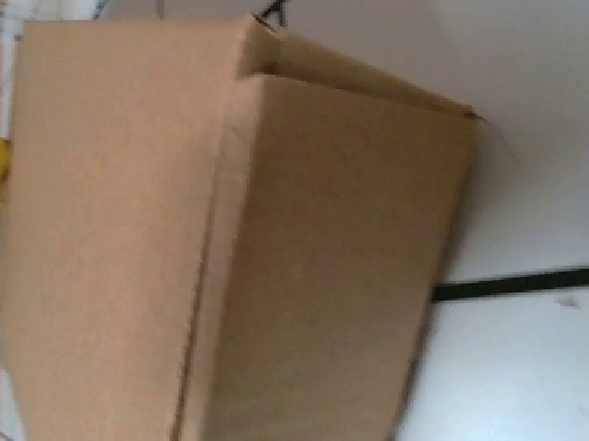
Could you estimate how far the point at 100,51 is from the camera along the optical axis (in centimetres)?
17.2

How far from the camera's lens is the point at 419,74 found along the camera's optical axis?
0.145 metres

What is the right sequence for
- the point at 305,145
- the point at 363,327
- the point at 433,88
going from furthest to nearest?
1. the point at 433,88
2. the point at 363,327
3. the point at 305,145

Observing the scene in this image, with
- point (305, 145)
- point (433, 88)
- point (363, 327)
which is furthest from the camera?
point (433, 88)

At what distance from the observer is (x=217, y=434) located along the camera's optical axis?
4.17 inches

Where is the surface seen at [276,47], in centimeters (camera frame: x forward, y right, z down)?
(9.9, -0.3, -2.8)

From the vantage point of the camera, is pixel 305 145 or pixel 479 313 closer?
pixel 305 145

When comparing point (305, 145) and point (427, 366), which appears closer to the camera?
point (305, 145)

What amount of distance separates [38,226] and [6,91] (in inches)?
20.43

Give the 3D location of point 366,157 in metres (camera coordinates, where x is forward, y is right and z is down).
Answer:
(0.109, 0.013, -0.011)

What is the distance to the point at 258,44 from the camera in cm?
9.8

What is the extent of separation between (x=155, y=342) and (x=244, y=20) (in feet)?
0.210

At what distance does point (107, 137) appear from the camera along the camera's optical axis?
0.524ft

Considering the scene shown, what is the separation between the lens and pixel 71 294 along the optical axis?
180 mm

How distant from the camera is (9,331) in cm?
27.8

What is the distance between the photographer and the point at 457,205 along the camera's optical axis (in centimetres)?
13.2

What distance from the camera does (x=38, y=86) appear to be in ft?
0.850

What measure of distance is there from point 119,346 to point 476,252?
0.084m

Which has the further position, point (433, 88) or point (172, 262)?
point (433, 88)

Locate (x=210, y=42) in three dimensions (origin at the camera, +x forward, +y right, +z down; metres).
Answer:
(0.108, -0.015, -0.031)

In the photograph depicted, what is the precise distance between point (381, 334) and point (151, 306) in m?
0.049

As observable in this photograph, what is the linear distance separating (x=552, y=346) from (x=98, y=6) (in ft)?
1.152

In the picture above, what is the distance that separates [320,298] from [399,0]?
0.272 feet
